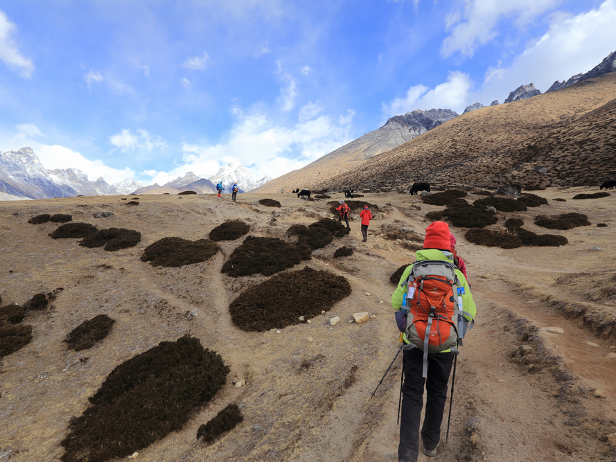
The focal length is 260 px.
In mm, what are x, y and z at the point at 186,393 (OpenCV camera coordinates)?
(-2868, 3851, 6204)

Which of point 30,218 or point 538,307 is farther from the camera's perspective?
point 30,218

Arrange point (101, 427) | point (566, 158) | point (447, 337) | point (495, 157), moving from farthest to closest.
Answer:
point (495, 157), point (566, 158), point (101, 427), point (447, 337)

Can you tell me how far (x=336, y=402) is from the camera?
5.53 metres

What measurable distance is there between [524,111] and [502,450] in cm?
10373

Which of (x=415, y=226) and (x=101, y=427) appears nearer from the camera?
(x=101, y=427)

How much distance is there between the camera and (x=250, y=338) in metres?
8.69

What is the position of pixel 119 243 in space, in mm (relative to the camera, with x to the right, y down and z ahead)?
(-11342, 766, 15902)

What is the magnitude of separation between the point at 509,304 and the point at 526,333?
8.10 ft

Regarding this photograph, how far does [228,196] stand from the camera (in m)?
36.1

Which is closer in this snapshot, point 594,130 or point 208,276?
point 208,276

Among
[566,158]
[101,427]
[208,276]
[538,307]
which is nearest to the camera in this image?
[101,427]

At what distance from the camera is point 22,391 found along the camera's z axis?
23.5ft

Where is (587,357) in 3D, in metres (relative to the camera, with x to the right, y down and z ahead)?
(5.39, 2.45, 4.81)

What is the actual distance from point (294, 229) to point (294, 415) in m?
12.4

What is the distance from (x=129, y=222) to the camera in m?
19.9

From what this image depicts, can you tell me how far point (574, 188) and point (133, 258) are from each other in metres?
49.1

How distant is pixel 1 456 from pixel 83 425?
1328 mm

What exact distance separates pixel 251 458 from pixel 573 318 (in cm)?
807

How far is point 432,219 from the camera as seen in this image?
2137 cm

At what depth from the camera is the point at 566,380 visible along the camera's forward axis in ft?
14.4

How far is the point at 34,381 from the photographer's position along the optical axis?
7.49m

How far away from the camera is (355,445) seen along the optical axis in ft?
14.4
